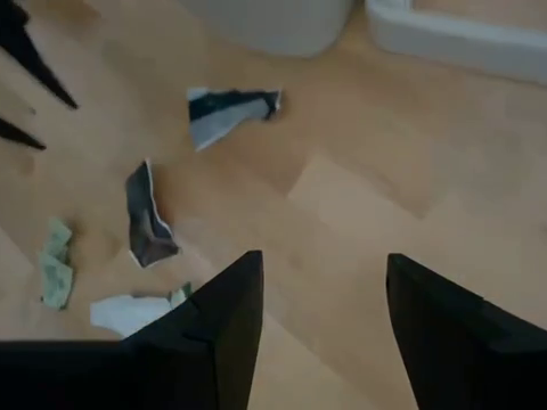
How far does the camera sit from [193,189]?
0.349m

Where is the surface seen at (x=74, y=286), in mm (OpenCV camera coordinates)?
(-200, 82, 379)

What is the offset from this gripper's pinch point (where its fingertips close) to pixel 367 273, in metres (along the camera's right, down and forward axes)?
(0.058, 0.034, 0.175)

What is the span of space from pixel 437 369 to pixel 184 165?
315mm

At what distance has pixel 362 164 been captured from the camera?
0.298 metres

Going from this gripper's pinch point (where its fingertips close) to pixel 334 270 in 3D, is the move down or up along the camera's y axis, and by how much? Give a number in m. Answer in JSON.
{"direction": "down", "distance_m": 0.033}

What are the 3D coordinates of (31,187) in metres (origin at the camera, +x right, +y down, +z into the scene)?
(-0.270, -0.020, 0.422)

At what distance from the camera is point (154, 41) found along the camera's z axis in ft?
1.291

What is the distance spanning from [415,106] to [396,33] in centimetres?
5.7

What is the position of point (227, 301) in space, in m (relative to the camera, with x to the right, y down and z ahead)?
(-0.009, 0.019, 0.075)

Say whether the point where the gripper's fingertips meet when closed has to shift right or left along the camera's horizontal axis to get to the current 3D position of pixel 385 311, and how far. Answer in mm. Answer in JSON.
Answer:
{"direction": "right", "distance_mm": 70}

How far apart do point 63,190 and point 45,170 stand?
0.128ft

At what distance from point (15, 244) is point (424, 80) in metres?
0.448

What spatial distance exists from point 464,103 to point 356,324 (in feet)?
0.621

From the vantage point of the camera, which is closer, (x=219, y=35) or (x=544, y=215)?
(x=544, y=215)

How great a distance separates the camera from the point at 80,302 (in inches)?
14.73

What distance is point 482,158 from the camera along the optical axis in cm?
26.8

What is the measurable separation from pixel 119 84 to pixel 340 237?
0.287 metres

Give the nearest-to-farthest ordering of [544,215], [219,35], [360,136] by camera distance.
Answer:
[544,215]
[360,136]
[219,35]

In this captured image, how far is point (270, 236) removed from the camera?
0.316 meters

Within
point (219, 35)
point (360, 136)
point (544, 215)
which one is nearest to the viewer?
point (544, 215)

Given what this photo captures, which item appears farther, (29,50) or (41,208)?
(41,208)

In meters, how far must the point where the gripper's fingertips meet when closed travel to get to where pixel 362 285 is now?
0.188

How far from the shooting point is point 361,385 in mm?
273

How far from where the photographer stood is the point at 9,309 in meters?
0.405

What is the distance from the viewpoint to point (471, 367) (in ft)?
0.201

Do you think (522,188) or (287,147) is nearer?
(522,188)
